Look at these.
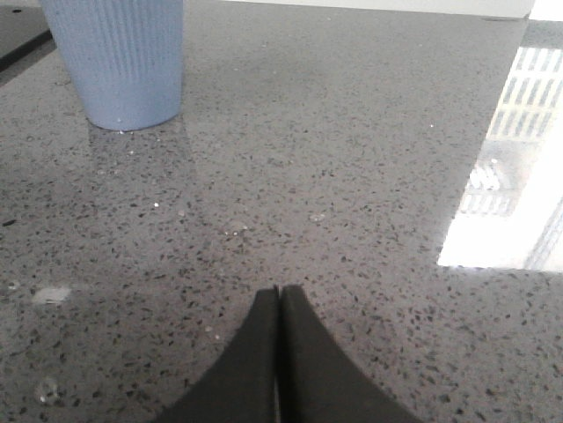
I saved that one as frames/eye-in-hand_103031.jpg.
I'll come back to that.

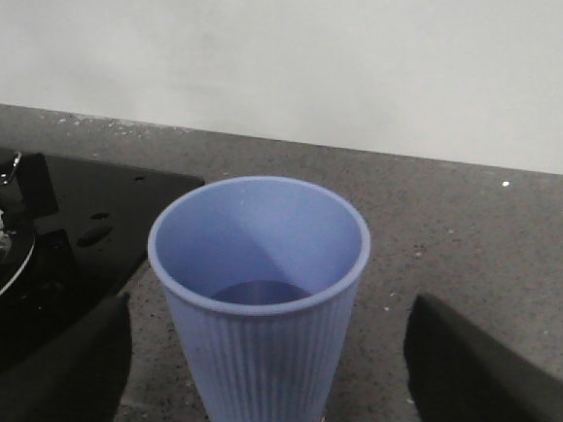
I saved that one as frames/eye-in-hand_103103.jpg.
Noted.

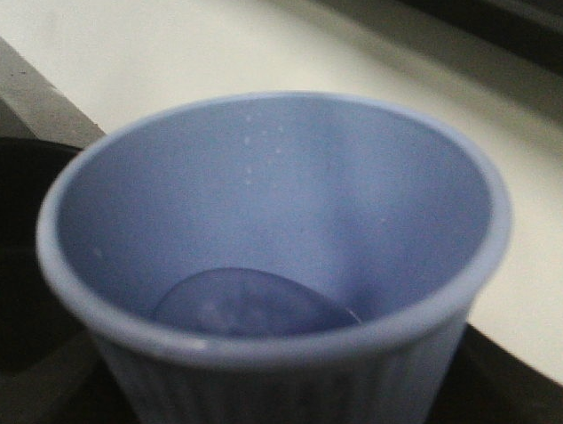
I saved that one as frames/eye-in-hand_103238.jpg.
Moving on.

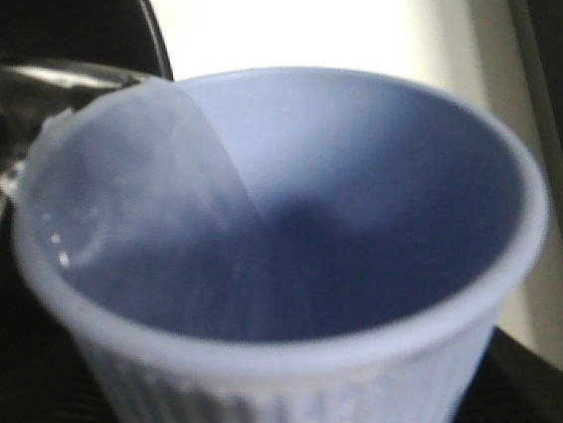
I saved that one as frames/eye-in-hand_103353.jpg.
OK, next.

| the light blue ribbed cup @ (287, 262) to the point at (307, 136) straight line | 38 millimeters |
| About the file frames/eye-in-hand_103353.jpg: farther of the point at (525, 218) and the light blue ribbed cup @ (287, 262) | the light blue ribbed cup @ (287, 262) |
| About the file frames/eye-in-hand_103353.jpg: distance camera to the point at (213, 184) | 130 millimeters |
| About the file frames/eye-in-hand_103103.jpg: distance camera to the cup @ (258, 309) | 151 millimeters |
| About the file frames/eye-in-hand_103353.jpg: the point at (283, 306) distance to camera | 146 millimeters |
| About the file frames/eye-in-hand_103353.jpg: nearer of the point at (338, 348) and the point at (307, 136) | the point at (338, 348) |
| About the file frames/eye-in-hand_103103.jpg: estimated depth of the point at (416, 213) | 386 millimeters |
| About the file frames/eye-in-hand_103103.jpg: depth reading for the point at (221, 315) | 152 millimeters |
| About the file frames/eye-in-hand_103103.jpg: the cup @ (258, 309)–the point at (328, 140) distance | 335 millimeters |
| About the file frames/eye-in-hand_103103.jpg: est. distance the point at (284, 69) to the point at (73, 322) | 278 millimeters |
